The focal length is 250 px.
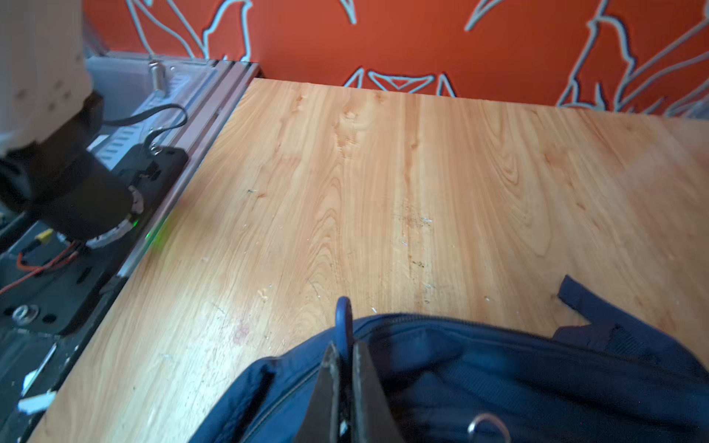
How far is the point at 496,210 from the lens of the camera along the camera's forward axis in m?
0.27

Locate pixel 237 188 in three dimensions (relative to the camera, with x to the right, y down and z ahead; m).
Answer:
(-0.123, -0.027, 0.282)

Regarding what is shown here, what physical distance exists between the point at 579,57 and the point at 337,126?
0.37 m

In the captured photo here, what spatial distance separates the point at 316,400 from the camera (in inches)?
2.60

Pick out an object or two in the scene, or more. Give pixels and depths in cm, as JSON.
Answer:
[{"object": "side wall", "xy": [422, 38], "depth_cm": 37.4}]

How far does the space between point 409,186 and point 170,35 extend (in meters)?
0.46

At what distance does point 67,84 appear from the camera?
0.16 meters

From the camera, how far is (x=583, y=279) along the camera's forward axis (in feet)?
0.75

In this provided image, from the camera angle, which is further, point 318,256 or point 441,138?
point 441,138

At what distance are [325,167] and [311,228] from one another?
0.08m

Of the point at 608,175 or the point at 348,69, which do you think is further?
the point at 348,69

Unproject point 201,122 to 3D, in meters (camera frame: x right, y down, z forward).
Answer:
(-0.201, -0.118, 0.343)

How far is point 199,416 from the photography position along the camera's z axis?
173 millimetres

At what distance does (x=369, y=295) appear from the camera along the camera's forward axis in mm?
219

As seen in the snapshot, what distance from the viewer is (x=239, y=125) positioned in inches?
13.44

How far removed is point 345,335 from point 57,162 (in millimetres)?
226

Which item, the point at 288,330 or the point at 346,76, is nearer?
the point at 288,330

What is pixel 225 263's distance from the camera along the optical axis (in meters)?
0.23
